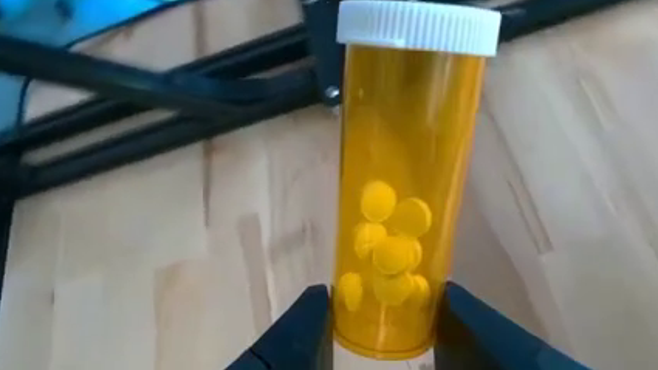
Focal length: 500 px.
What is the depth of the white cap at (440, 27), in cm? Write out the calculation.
Physical size ~ 2.7 cm
Endpoints: (338, 18), (498, 33)
Apparent size = sqrt((498 - 338)**2 + (33 - 18)**2) = 161 px
Distance = focal length * physical size / apparent size = 500 * 2.7 / 161 = 8.4 cm
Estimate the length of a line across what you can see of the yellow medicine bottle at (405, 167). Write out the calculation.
Physical size ~ 6.4 cm
Endpoints: (388, 357), (421, 1)
Apparent size = sqrt((421 - 388)**2 + (357 - 1)**2) = 358 px
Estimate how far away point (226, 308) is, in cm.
34.6
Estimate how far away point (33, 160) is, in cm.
44.3
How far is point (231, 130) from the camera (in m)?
0.41
